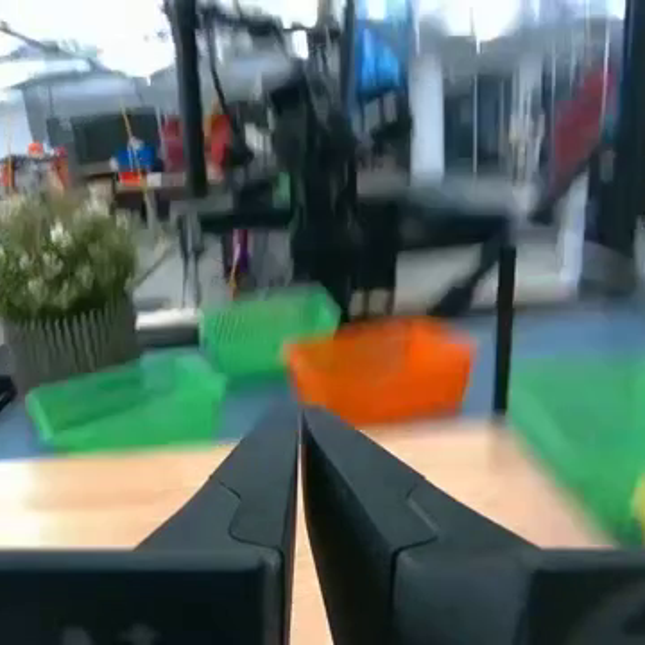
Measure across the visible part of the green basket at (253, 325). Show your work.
Real span ≈ 9.1 cm
Opposite edges: (263, 298), (279, 373)
Apparent span = √((279 − 263)² + (373 − 298)²) = 77 px
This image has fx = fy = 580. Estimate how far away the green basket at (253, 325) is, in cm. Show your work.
Depth = focal length × real span ÷ apparent span = 580 × 9.1 ÷ 77 = 68.5 cm
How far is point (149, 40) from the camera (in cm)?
402.4
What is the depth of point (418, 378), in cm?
48.5
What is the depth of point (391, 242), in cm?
71.3
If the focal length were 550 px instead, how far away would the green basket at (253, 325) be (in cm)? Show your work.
Depth = focal length × real span ÷ apparent span = 550 × 9.1 ÷ 77 = 65.0 cm
